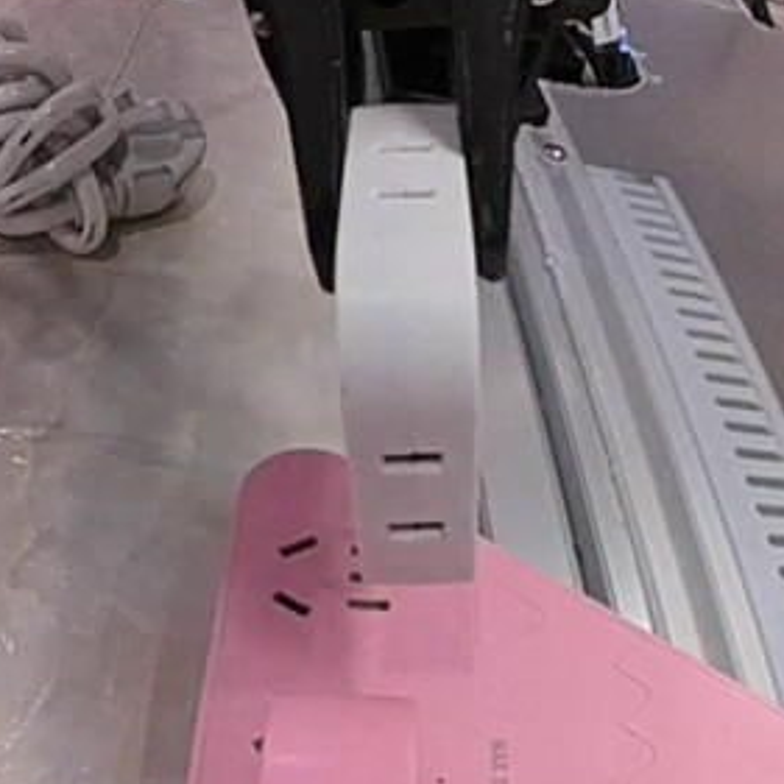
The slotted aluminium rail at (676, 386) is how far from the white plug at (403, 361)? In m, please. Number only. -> 0.205
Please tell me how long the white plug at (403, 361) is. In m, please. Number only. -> 0.067
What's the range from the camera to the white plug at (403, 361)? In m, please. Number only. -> 0.113
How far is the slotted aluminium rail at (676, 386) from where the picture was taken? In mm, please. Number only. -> 293
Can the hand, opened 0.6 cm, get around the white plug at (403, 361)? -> no
